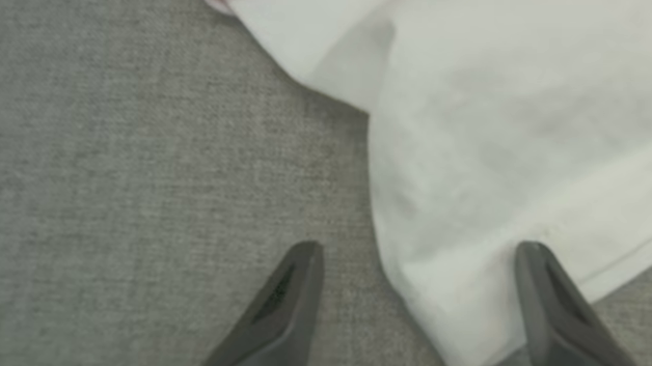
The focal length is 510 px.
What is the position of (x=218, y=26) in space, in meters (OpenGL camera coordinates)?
(-0.026, 0.038, -0.132)

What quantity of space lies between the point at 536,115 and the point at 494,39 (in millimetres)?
17

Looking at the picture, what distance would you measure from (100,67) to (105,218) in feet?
0.12

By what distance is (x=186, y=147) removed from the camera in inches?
4.66

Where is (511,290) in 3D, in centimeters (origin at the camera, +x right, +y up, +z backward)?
(3.7, -2.1, -9.6)

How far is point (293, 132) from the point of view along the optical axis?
11.8 centimetres

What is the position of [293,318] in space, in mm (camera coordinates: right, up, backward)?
(-5, -22, -83)

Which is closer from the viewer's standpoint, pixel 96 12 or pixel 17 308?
pixel 17 308

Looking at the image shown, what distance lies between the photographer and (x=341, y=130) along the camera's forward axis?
11.8 centimetres

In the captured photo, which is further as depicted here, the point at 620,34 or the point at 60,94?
the point at 60,94

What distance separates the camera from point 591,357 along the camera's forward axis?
69 mm

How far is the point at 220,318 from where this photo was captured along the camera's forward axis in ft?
0.34

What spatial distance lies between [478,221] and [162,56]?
0.274ft

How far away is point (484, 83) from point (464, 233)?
1.17 inches

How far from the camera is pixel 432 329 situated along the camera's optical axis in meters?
0.09

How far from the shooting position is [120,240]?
11.0 centimetres

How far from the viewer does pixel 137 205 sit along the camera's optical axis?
113 mm

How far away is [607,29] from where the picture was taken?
105 mm
